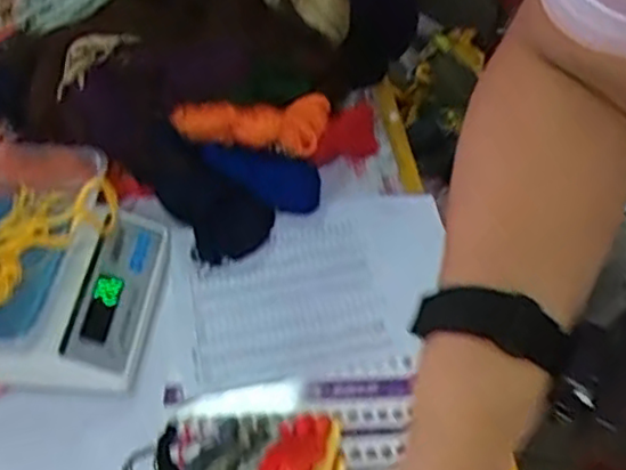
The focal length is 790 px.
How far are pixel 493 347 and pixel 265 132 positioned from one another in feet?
1.94

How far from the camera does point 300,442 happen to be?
2.234 feet

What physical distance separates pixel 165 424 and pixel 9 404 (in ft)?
0.53

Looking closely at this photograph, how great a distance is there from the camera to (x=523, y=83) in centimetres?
39.2

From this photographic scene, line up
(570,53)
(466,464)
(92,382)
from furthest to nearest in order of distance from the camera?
(92,382) → (570,53) → (466,464)

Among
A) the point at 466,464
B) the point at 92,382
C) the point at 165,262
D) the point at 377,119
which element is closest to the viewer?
the point at 466,464

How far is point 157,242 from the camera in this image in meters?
0.85

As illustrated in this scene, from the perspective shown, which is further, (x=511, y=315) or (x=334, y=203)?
(x=334, y=203)

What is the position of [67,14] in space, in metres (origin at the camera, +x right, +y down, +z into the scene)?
(-0.292, -0.263, 0.932)

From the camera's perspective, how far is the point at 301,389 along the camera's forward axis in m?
0.74

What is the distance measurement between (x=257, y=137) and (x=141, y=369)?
0.966 ft

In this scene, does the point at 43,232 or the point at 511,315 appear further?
the point at 43,232

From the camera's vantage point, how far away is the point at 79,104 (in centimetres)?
87.9

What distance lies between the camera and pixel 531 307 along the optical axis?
0.36 metres

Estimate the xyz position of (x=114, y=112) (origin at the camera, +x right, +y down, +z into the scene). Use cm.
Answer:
(-22.1, -13.6, 87.3)

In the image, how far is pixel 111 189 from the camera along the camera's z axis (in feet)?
2.68

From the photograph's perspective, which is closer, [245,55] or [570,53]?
[570,53]

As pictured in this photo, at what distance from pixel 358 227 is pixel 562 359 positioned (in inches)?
20.39

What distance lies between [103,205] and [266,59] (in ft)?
0.81

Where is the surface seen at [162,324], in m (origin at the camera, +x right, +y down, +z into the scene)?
(-0.153, 0.091, 0.803)

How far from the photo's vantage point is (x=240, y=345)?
79.5cm

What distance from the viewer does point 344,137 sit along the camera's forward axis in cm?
93.0

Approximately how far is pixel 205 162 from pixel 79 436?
33.5cm
